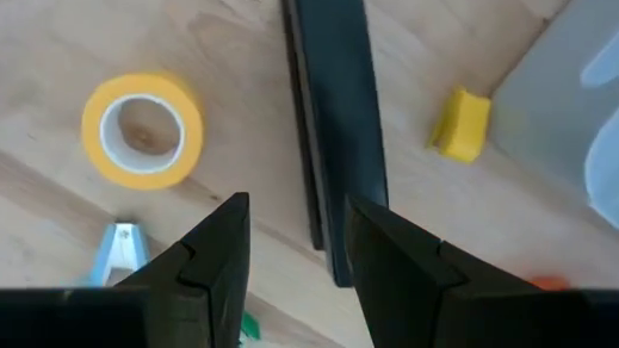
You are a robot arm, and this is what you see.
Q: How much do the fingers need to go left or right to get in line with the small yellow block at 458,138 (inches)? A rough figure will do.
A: It comes to 4 in to the right.
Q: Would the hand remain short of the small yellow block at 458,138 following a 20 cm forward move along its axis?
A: No.
